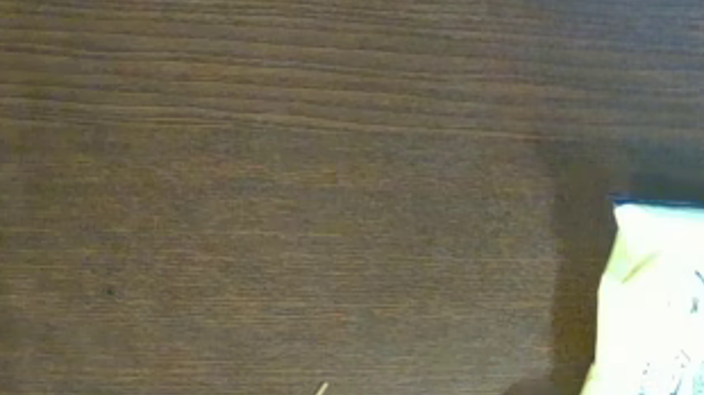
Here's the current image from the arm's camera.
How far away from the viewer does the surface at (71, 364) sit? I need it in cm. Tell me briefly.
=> Roughly 29.5 cm from the viewpoint.
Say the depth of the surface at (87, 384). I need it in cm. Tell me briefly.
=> Maybe 29.5 cm.
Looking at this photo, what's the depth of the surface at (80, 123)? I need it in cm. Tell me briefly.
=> Looks like 30.9 cm.
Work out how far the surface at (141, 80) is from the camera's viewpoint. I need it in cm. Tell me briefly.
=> I'd estimate 31.5 cm.
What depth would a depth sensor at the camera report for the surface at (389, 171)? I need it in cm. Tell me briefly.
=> Somewhere near 32.7 cm.
